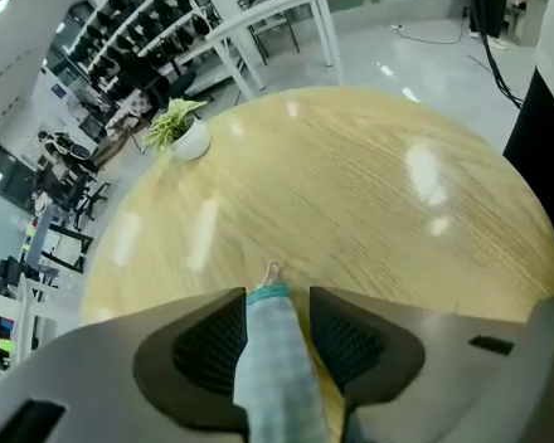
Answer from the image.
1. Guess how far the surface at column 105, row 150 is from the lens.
Somewhere near 341 cm.
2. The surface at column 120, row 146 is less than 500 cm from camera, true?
Yes
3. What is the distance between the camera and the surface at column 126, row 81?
Roughly 148 cm.
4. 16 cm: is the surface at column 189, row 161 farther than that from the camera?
Yes
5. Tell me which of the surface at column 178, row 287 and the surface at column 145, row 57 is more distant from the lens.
Farther: the surface at column 145, row 57
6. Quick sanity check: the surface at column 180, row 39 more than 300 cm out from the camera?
No
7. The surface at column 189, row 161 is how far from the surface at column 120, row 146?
Just about 452 cm.
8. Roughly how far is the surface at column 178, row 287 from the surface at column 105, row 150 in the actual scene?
I get 542 cm.
